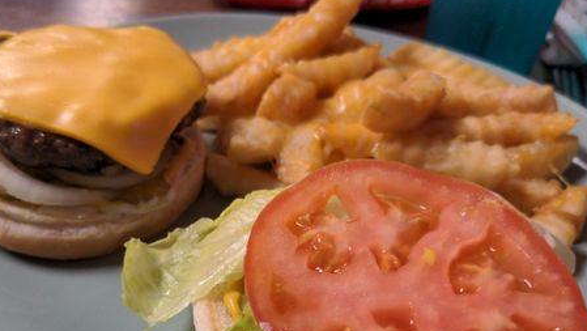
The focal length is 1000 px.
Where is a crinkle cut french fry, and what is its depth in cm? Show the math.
Location: (503, 127)
Endpoints: (417, 130), (575, 123)
Span in the image = sqrt((575 - 417)^2 + (130 - 123)^2) = 158 px
True span: about 6.1 cm
Distance from the camera = focal length * true span / span in the image = 1000 * 6.1 / 158 = 38.6 cm
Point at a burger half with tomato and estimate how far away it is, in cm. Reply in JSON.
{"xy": [378, 318], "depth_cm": 29.2}
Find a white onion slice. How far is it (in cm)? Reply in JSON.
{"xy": [21, 179], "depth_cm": 36.4}
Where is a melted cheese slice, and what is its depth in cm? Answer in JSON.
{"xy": [89, 88], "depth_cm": 36.1}
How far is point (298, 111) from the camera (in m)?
0.397
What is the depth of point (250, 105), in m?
0.408
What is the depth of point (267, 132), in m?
0.392
